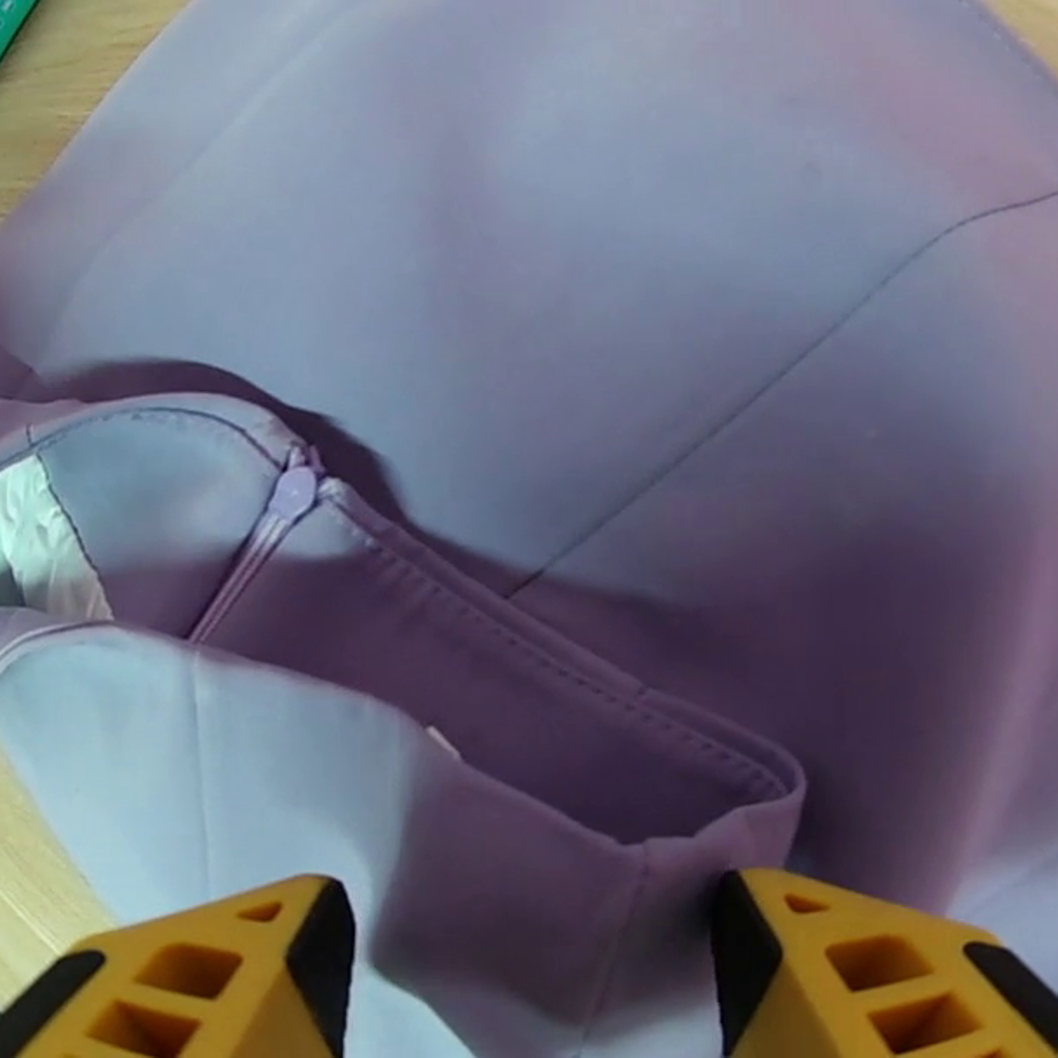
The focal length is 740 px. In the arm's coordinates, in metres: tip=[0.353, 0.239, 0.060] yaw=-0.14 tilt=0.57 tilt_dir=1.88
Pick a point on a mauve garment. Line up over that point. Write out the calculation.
Mauve garment: pixel (709, 366)
Spot straight below the gripper: (540, 913)
Offset right in the image ~ 0.022 m
Offset up in the image ~ 0.084 m
Image right, in the arm's axes = (cos(yaw), sin(yaw)) = (cos(-0.14), sin(-0.14)) = (0.990, -0.140)
Image up, in the arm's axes = (-sin(yaw), cos(yaw)) = (0.140, 0.990)
Move = offset right * image right + offset up * image up = 0.022 * (0.990, -0.140) + 0.084 * (0.140, 0.990) = (0.034, 0.080) m
New position = tip + move = (0.353, 0.239) + (0.034, 0.080) = (0.387, 0.319) m
Distance to move = sqrt(0.034**2 + 0.080**2) = 0.087 m
Lined up already (within 0.02 m)? 0.087 >= 0.02, so no
